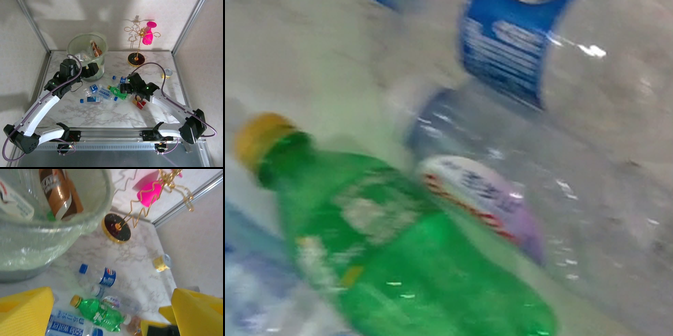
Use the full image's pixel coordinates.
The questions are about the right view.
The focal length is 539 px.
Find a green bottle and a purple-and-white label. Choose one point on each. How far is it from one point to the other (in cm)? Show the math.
Green bottle: pixel (407, 271), depth ≈ 19.8 cm
Purple-and-white label: pixel (481, 198), depth ≈ 20.4 cm
Difference across the image ≈ 3.8 cm
Depth difference = 20.4 - 19.8 = 0.6 cm
Straight-line distance = √(difference across the image² + depth difference²) = √(3.8² + 0.6²) = 3.8 cm
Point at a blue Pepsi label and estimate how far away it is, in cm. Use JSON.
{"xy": [538, 21], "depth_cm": 20.4}
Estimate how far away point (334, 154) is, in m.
0.23
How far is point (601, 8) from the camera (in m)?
0.20
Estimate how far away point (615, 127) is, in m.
0.25
